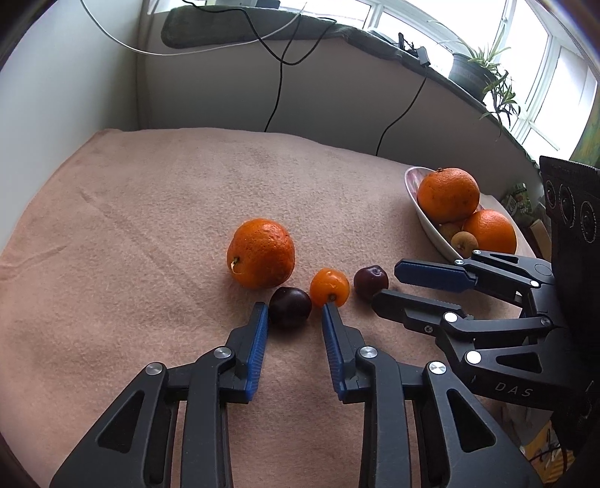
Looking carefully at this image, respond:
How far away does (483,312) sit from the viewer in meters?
0.161

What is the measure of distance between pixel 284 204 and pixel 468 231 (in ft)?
0.591

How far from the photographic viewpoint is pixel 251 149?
233mm

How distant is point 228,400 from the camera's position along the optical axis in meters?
0.065

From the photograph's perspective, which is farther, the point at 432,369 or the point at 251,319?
the point at 251,319

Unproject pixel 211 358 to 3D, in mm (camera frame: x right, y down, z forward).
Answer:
(-31, 40, 73)

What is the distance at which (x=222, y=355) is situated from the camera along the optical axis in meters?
0.075

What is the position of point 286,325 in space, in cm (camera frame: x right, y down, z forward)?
(-0.5, 4.0, 11.7)

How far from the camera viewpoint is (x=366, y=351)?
7.8 centimetres

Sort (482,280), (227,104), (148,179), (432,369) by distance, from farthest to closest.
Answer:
(227,104) → (148,179) → (482,280) → (432,369)

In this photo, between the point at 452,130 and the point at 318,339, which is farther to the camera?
the point at 452,130

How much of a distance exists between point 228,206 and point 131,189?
0.308ft

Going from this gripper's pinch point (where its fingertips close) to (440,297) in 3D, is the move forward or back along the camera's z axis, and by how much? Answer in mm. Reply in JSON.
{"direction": "forward", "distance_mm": 33}

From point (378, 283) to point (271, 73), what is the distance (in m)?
0.370

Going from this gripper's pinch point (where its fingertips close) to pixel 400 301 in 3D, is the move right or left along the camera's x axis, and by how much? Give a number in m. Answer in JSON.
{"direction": "right", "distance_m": 0.058}

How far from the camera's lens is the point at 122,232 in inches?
5.21

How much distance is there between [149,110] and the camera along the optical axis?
0.313 m

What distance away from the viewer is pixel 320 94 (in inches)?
13.57

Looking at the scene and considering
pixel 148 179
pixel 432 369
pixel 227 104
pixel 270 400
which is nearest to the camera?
pixel 432 369

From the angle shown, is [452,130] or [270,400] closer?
[270,400]

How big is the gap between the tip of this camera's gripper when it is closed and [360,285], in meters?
0.045

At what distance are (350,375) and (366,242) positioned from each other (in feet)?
0.419

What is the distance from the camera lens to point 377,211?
0.212 m

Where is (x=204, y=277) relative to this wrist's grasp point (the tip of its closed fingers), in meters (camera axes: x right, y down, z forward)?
(-0.054, -0.018, 0.000)

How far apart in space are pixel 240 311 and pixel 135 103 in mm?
445

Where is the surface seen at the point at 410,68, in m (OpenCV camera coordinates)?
(0.225, -0.352, 0.303)

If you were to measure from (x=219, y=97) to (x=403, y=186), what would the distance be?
33.5 centimetres
